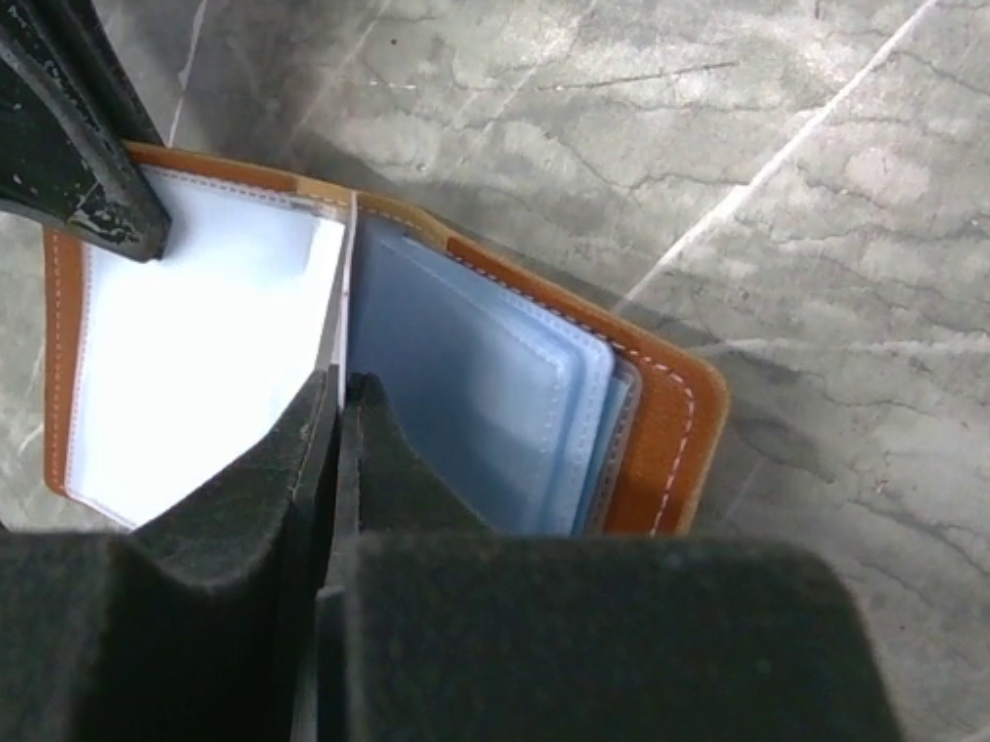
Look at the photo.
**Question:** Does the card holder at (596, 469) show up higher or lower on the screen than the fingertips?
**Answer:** lower

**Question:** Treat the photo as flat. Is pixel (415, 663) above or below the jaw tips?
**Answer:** below

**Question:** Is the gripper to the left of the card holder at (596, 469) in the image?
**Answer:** yep

